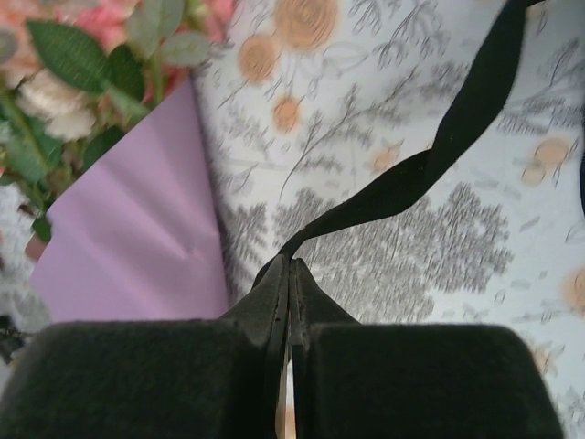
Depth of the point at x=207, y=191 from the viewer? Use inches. It's 10.2 in away.
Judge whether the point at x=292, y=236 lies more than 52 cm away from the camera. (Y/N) N.
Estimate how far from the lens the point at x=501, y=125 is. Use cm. 16.4 cm from the camera.
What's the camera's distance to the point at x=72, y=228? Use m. Estimated at 0.257 m.
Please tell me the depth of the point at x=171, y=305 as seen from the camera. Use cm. About 26.7 cm.
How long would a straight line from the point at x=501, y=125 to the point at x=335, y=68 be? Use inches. ~3.5 in
